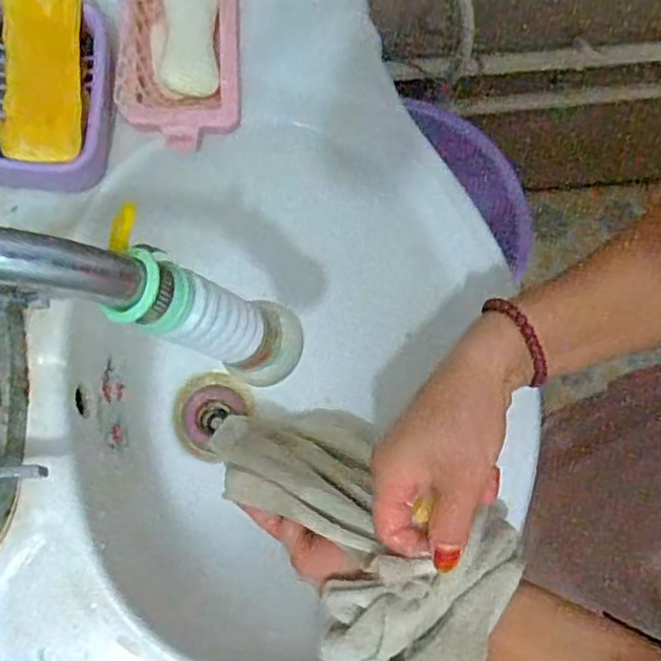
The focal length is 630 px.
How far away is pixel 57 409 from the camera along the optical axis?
1.327 feet

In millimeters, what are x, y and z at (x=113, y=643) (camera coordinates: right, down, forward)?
(-132, 191, 366)

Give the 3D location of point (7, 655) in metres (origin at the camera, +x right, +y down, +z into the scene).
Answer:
(-0.191, 0.192, 0.354)

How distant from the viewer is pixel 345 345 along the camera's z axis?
53.4cm

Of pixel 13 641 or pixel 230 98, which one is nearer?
pixel 13 641

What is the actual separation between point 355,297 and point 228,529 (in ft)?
0.714

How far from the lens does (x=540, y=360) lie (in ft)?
1.079

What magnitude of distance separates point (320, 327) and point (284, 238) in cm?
8.0

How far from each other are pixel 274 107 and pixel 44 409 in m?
0.273

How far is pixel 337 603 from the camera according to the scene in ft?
1.188

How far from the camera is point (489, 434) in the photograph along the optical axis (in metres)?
0.311

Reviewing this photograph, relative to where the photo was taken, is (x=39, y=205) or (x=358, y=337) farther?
(x=358, y=337)

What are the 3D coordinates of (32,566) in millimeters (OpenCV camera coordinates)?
(-181, 143, 367)

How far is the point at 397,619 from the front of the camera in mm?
336

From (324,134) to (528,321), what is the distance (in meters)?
0.245

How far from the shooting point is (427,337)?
1.612 ft

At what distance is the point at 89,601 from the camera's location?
1.213 ft

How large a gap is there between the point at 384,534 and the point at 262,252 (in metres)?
0.287

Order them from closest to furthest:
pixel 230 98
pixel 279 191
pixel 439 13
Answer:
1. pixel 230 98
2. pixel 279 191
3. pixel 439 13

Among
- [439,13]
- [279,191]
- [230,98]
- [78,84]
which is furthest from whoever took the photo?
[439,13]

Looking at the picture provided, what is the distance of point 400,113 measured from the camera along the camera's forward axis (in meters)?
0.496

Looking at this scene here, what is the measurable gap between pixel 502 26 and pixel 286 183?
1.600 feet
